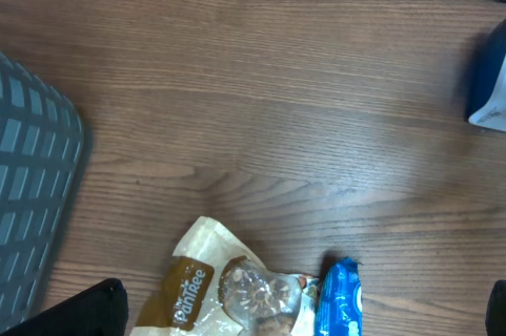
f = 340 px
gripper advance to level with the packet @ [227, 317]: 0.179 meters
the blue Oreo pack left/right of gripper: right
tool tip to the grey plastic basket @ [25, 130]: 0.288 meters
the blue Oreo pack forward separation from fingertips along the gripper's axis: 0.184 meters
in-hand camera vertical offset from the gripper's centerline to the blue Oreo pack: down 0.204 meters
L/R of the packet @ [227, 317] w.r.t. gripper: left
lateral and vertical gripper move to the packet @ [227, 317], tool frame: left 0.077 meters; down 0.210 meters
